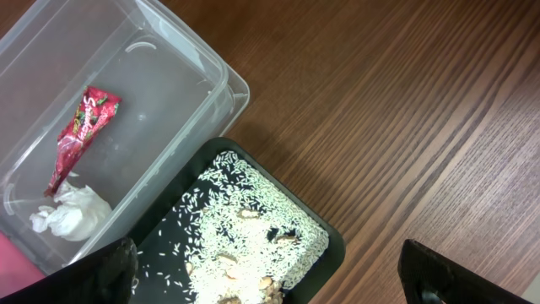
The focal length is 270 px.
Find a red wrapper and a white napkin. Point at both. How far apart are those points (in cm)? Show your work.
Red wrapper: pixel (80, 134), depth ≈ 31.7 cm
White napkin: pixel (72, 210), depth ≈ 28.9 cm
Offset across the image ≈ 8.3 cm
Depth offset = 31.7 - 28.9 = 2.8 cm
Total distance = √(offset across the image² + depth offset²) = √(8.3² + 2.8²) = 8.8 cm
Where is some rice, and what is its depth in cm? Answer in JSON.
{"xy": [245, 220], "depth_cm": 31.7}
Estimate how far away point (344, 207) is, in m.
0.315
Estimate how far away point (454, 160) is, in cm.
31.5
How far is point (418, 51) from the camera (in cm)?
32.7
